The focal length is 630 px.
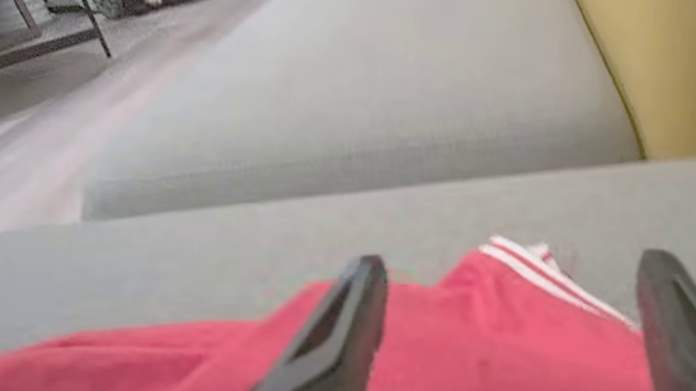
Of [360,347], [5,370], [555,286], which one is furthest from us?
[5,370]

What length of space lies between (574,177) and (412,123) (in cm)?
23.0

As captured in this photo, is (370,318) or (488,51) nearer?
(370,318)

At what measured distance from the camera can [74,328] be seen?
365 mm

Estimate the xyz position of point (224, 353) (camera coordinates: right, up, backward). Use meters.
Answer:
(-0.043, -0.057, -0.239)

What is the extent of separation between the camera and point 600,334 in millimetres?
206

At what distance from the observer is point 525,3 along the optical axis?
838 millimetres

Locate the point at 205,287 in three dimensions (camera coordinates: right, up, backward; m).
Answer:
(-0.076, -0.051, -0.371)

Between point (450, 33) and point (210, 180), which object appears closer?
point (210, 180)

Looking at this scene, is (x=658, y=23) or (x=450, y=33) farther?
(x=450, y=33)

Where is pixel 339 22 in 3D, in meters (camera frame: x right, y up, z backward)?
(-0.008, 0.234, -0.884)

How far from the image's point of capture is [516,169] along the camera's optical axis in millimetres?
559

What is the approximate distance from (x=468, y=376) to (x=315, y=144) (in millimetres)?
443

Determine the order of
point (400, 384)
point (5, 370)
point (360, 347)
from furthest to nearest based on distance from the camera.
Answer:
point (5, 370) → point (400, 384) → point (360, 347)

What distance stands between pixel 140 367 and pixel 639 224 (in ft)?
0.821

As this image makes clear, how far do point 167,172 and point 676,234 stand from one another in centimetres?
48.9

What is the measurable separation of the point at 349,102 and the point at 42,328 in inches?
14.13

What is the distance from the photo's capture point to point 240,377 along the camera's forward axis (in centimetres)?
23.0

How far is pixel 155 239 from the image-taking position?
0.449m

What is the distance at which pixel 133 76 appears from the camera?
2.341 m

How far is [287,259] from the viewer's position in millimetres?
379

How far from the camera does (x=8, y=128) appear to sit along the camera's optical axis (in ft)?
6.853

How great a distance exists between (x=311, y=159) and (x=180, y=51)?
2.046m
